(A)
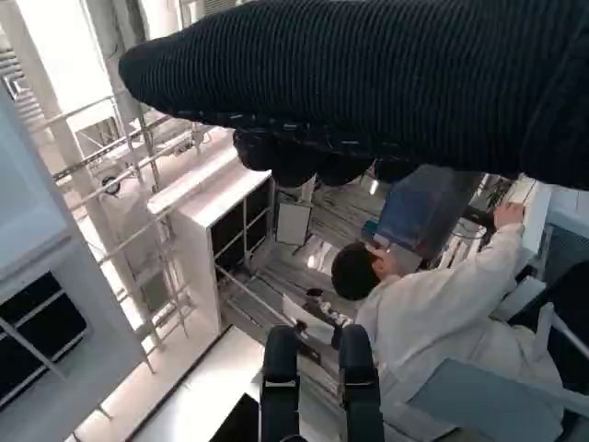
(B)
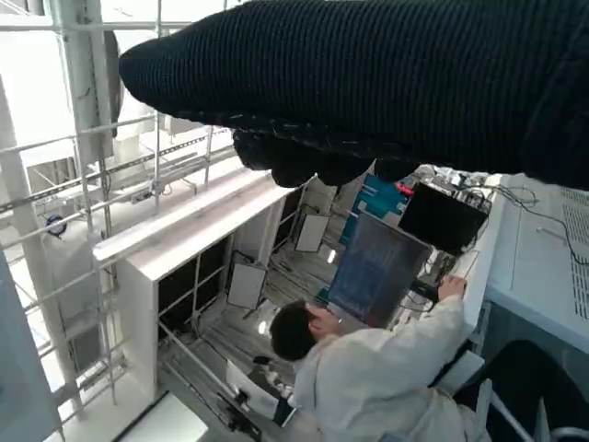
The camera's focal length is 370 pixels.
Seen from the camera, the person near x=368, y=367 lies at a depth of 87.6 centimetres.
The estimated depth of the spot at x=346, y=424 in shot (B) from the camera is 87.3 centimetres.
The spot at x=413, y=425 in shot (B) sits 86.6 centimetres from the camera.
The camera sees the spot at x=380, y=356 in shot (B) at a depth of 87.0 centimetres.
